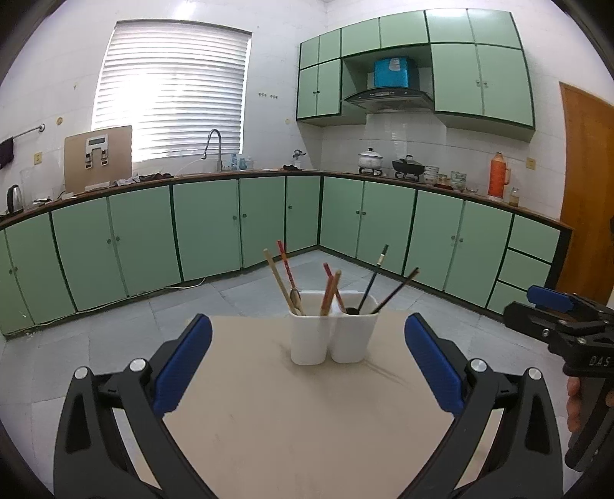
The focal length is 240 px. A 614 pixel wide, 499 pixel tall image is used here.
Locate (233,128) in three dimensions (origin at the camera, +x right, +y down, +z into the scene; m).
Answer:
(-0.712, -1.176, 1.953)

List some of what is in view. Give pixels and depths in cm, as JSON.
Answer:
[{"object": "bench", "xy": [307, 422], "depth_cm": 28.4}]

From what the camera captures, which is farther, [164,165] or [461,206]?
[164,165]

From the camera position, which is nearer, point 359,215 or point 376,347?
point 376,347

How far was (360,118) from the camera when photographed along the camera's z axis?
2152mm

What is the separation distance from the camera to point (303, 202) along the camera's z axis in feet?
6.911

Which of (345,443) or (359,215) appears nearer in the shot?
(345,443)

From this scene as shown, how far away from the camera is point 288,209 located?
6.579 feet

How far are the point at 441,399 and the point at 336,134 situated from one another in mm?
2918

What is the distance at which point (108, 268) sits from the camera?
1087mm

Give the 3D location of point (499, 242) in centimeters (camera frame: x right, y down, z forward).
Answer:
(123.6, -6.1, 115.6)

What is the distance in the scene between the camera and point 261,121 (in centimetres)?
211.8

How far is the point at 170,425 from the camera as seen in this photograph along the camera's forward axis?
23.8 cm

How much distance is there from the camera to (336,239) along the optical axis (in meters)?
2.220

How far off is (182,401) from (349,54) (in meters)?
2.598

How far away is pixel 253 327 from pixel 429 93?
7.819ft

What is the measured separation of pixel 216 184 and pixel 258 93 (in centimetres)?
126.4

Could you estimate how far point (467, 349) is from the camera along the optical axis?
1030 mm
